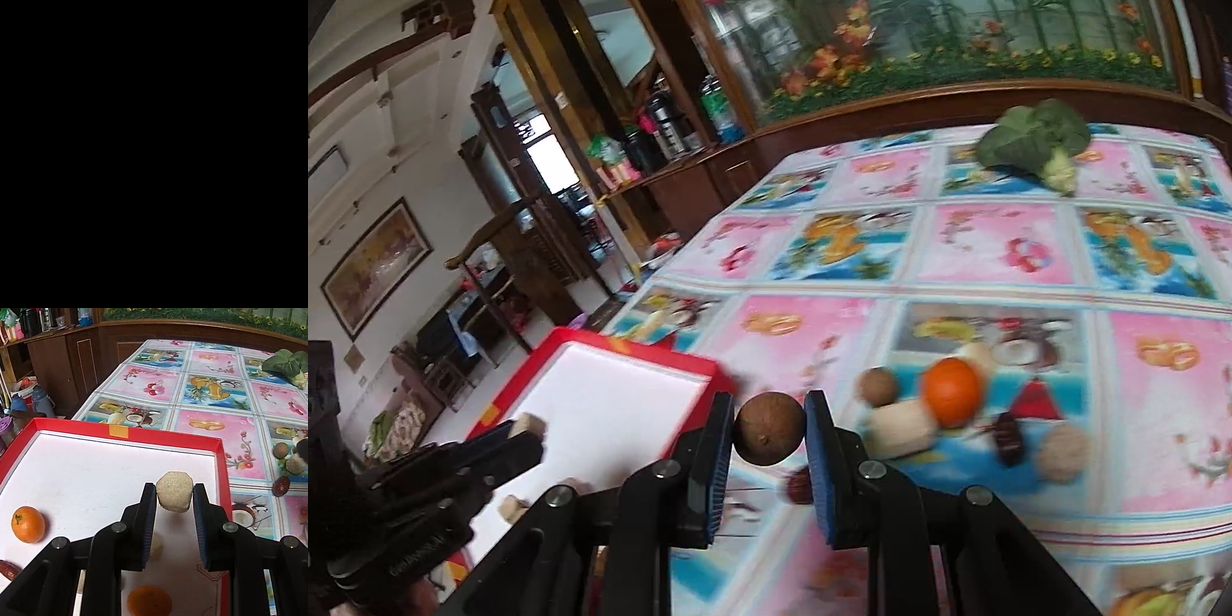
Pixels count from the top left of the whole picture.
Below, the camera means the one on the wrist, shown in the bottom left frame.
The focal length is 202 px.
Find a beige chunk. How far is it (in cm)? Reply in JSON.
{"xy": [175, 491], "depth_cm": 11.6}
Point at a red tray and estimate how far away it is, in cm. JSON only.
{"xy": [124, 433], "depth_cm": 24.1}
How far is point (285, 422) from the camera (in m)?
0.314
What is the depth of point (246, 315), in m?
1.106
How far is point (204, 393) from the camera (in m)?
0.374
